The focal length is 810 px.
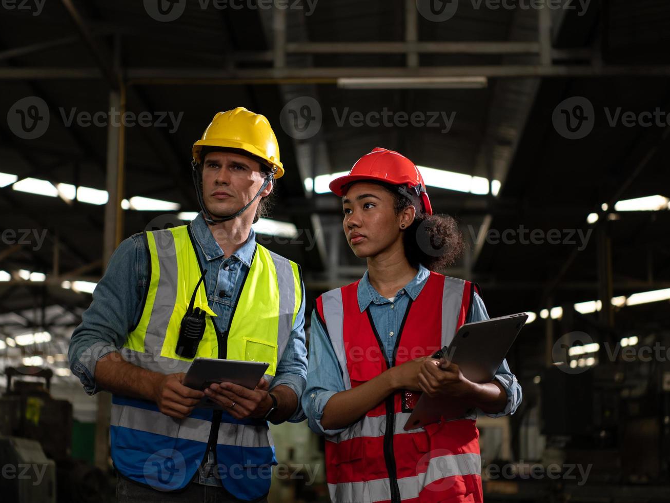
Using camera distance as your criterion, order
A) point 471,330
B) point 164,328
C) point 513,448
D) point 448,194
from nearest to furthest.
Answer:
point 471,330 → point 164,328 → point 448,194 → point 513,448

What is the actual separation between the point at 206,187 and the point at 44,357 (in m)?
12.3

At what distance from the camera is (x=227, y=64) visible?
29.3 ft

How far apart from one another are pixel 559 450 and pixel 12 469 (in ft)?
23.5

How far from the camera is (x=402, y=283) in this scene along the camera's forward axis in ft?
9.44

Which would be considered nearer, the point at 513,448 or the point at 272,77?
the point at 272,77

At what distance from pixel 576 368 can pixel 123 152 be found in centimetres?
633

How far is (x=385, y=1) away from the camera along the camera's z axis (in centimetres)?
998

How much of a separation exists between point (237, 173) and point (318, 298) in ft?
1.86

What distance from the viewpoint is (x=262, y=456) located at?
8.99 feet

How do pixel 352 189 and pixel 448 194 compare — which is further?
pixel 448 194

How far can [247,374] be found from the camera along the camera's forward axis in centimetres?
251

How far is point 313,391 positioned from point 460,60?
927 cm

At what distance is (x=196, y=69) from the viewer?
910 cm

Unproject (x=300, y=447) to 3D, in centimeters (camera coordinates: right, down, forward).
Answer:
(-81, 461, 1911)

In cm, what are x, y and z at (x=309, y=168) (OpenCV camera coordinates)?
(-44, -145, 1409)

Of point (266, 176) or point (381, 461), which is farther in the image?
point (266, 176)

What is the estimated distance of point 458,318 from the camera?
2712 millimetres

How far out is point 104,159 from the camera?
13.3 meters

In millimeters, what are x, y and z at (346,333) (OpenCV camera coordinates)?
(40, 280, 2762)

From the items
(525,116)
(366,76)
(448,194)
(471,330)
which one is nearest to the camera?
(471,330)

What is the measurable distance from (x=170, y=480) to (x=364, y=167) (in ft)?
4.07

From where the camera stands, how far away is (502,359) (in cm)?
256
